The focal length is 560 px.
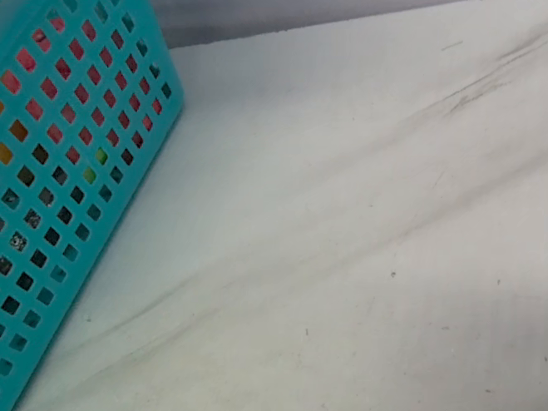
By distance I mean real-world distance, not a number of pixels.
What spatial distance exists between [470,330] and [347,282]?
0.183 ft

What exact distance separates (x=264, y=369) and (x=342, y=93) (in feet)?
0.459

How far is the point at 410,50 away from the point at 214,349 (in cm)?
16.7

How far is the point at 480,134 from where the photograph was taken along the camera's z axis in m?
0.235

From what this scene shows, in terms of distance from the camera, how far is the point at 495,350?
7.03 inches

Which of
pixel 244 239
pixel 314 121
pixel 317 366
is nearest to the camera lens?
pixel 317 366

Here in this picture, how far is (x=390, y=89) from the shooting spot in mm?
277

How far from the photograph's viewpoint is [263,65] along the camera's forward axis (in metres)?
0.339

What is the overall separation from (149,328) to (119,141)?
9.2 cm

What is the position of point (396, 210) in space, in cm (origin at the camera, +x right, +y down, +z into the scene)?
(5.3, 0.2, 23.3)

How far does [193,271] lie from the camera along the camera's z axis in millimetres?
269

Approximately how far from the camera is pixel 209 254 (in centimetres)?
27.1

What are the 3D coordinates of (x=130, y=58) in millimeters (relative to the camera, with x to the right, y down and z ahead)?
(-65, -65, 308)

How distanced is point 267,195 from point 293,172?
16mm

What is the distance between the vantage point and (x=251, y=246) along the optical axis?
0.261 meters

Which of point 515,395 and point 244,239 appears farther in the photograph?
point 244,239

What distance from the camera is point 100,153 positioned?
11.75 inches

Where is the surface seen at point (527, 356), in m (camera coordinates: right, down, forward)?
(0.085, 0.047, 0.172)

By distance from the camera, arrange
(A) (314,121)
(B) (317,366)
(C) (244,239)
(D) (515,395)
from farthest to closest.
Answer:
(A) (314,121) > (C) (244,239) > (B) (317,366) > (D) (515,395)

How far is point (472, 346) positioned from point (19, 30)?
0.201 meters

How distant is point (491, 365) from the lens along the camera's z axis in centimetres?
17.6

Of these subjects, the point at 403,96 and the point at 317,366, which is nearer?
the point at 317,366
